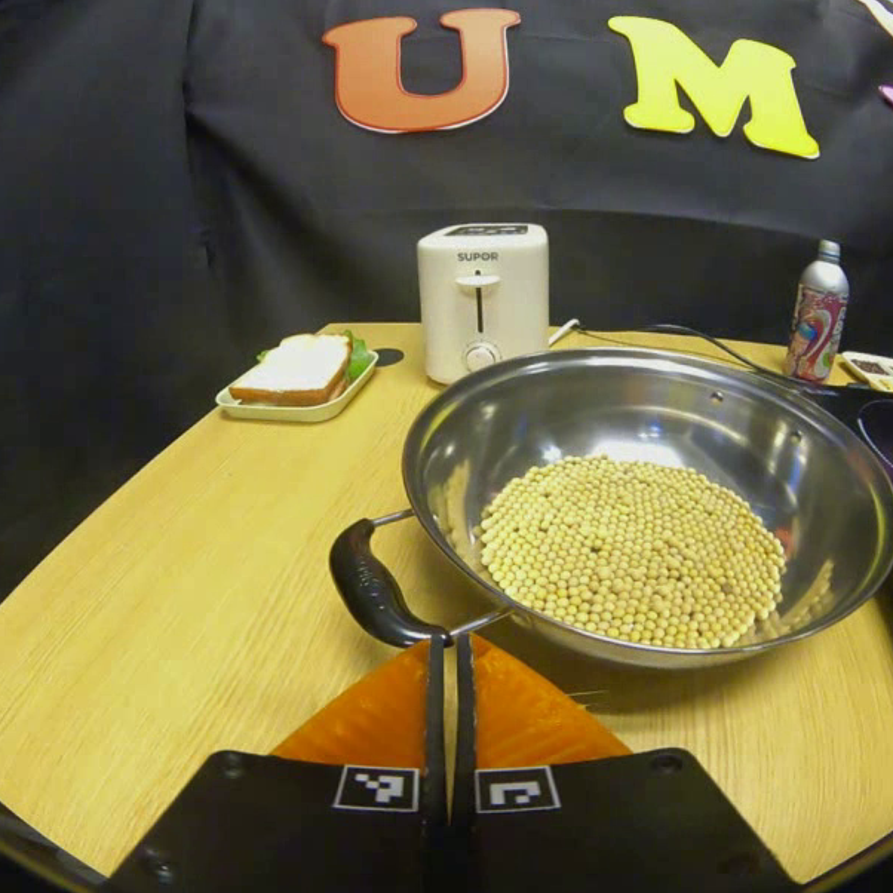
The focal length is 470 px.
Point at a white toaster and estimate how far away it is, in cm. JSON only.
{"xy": [484, 258], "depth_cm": 36.8}
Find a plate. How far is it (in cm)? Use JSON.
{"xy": [298, 414], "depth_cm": 39.6}
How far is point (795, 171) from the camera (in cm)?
49.2
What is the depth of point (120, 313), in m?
0.522
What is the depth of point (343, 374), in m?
0.430
